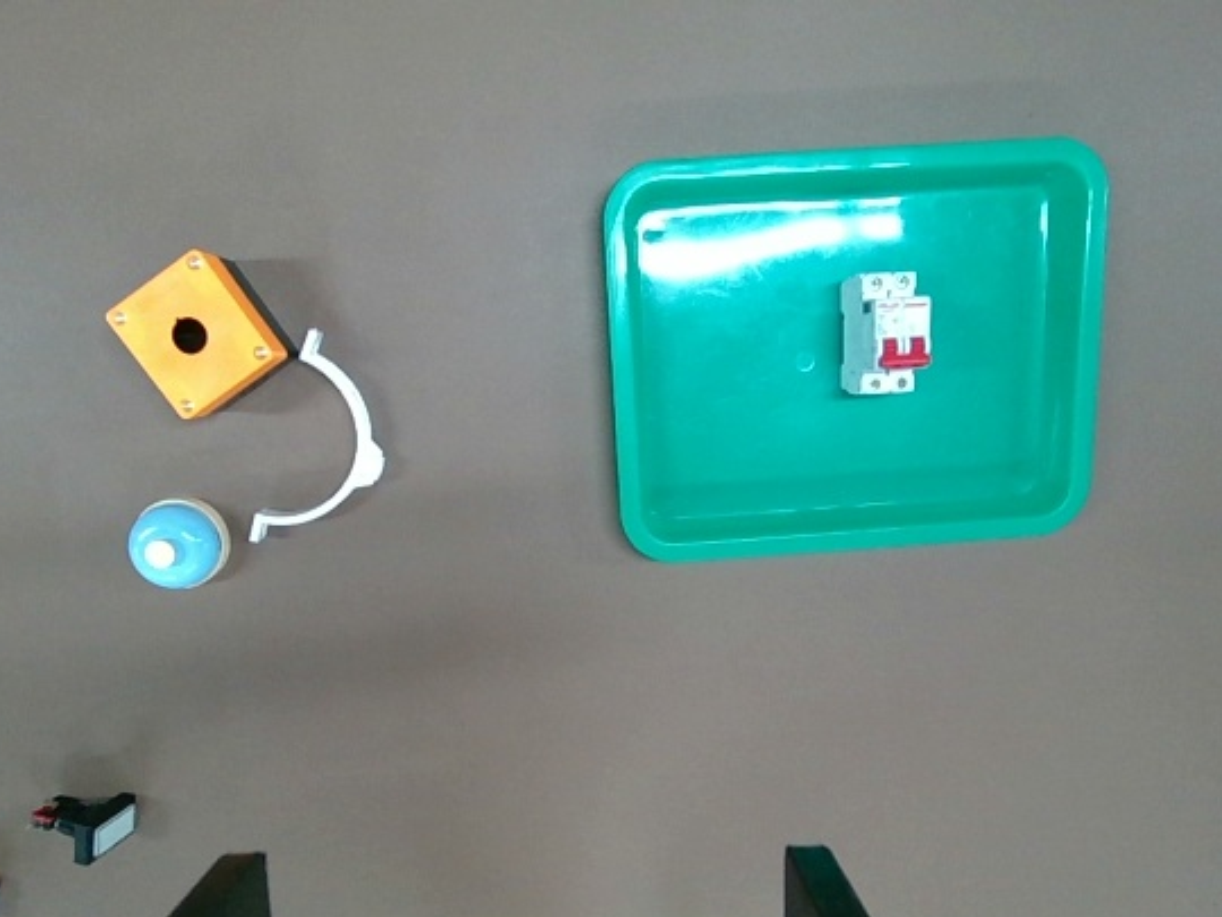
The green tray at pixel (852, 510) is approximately 33.1 centimeters in width.
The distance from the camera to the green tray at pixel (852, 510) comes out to 63.0 centimeters.
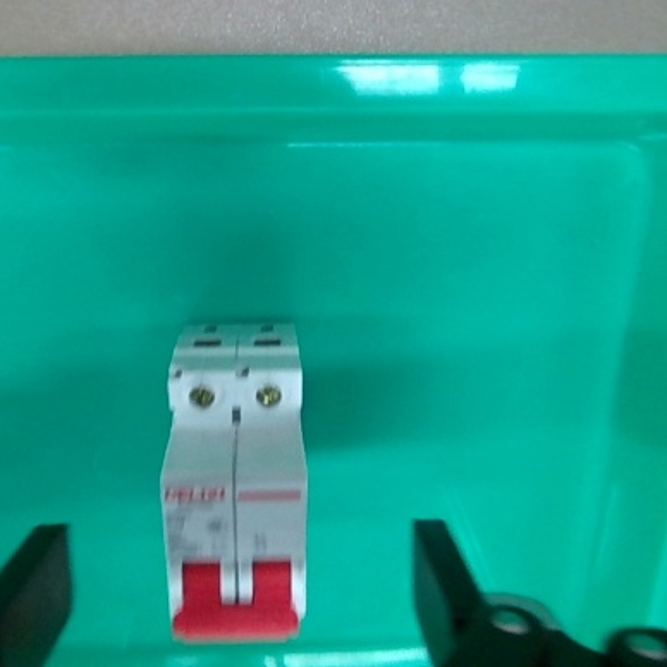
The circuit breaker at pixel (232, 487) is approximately 3.5 centimeters in width.
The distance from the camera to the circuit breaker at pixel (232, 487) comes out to 16.1 centimeters.
